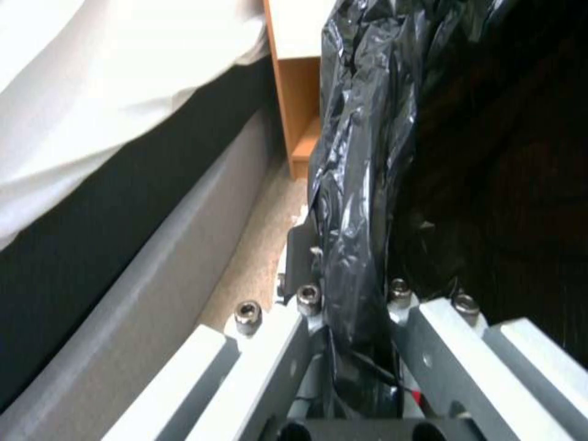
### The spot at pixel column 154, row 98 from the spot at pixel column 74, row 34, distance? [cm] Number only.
12.7

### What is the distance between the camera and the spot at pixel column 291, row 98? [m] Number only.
0.783

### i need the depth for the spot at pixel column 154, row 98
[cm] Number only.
45.0

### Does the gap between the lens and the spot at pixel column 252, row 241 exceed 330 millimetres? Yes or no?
yes

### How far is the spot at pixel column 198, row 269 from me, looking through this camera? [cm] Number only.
59.2

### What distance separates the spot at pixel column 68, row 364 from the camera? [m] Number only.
0.387

